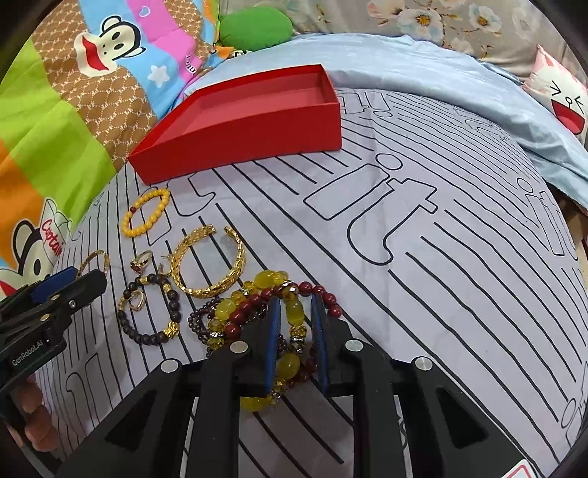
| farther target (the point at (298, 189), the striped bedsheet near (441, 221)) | the point at (298, 189) |
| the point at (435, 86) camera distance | 26.2 cm |
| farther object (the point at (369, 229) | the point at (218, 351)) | the point at (369, 229) |
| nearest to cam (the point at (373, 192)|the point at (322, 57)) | the point at (373, 192) |
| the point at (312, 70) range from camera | 29.3 cm |
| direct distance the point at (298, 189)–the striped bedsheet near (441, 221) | 11.5 cm |
